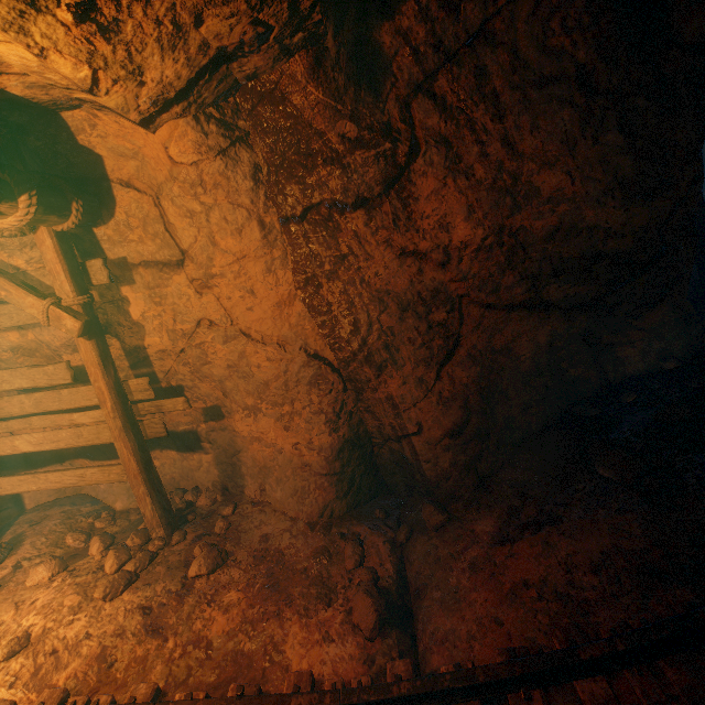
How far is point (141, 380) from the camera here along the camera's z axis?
3.88 metres

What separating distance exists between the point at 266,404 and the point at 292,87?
315cm

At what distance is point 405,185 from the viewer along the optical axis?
327 centimetres

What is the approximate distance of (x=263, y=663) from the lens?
288cm

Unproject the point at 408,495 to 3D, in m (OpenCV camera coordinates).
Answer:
(0.68, 1.75, 4.31)

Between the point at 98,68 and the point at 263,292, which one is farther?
the point at 263,292

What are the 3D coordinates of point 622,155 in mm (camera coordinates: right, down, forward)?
(2363, -1718, 3080)

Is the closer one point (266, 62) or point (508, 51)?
point (266, 62)

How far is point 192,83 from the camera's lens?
2.55 m

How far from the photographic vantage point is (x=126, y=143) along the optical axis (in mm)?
3213

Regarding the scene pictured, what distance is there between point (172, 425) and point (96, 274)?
2175 millimetres

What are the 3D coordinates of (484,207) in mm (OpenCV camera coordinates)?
(1241, -1366, 3324)

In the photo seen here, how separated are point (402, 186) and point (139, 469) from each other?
13.4ft

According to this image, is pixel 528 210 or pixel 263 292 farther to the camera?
pixel 263 292

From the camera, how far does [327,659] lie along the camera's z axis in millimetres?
2795

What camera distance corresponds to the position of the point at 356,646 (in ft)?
9.36

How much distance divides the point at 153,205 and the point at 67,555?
4436 millimetres

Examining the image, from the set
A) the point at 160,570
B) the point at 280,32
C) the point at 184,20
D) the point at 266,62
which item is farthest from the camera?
the point at 160,570

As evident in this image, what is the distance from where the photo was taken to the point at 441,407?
151 inches

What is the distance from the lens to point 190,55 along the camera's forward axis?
234cm

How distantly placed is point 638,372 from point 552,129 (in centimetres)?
301

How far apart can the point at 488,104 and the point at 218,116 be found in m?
2.34

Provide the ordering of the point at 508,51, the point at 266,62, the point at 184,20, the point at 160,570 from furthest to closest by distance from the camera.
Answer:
the point at 160,570 > the point at 508,51 > the point at 266,62 > the point at 184,20
